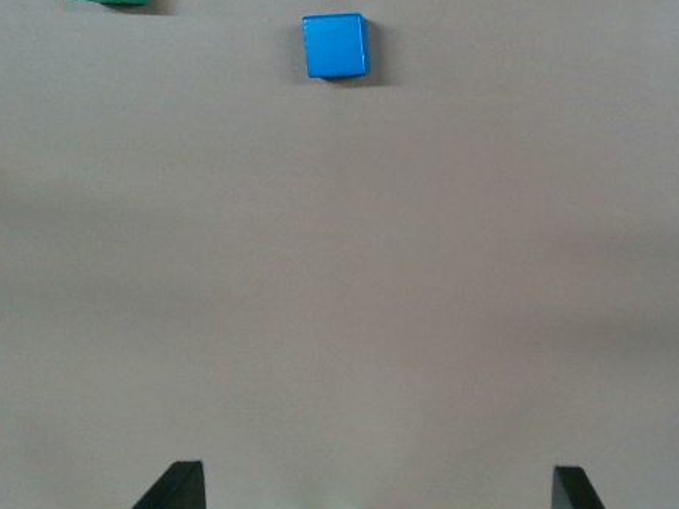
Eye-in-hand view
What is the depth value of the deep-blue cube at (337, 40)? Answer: roughly 49.9 cm
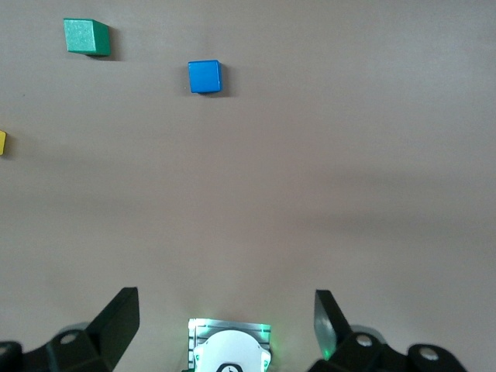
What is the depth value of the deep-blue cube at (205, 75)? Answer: roughly 49.9 cm
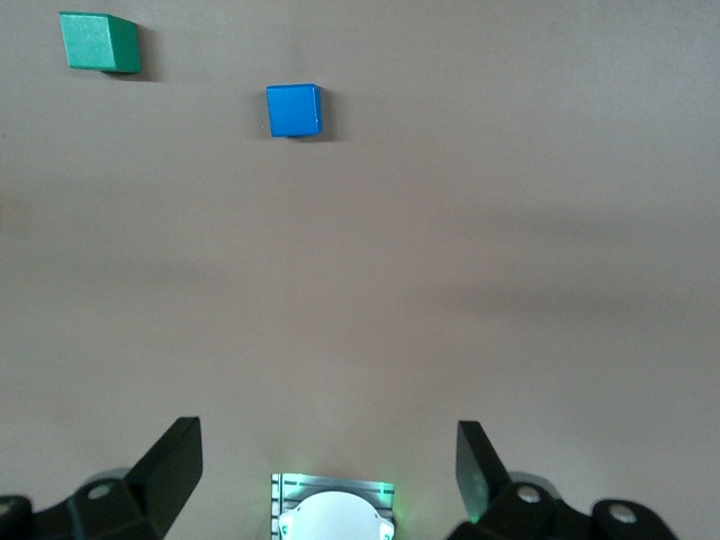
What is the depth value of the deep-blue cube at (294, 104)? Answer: roughly 44.4 cm
